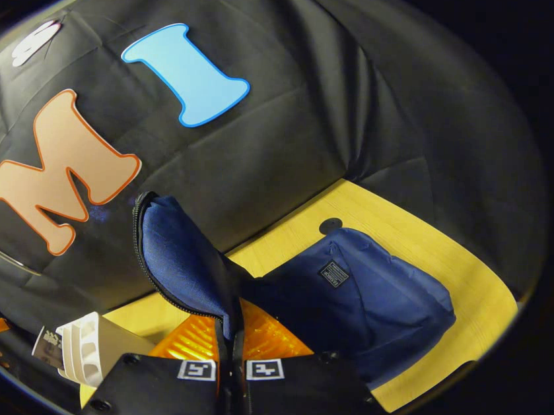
Okay, the surface at x=131, y=148 versus the surface at x=168, y=288: which one's closer to the camera?
The surface at x=168, y=288
Okay, the surface at x=217, y=86 versus the surface at x=362, y=74: which one's closer to the camera?
The surface at x=217, y=86
Okay, the surface at x=161, y=188 versus the surface at x=278, y=340: which one's closer to the camera?
The surface at x=278, y=340
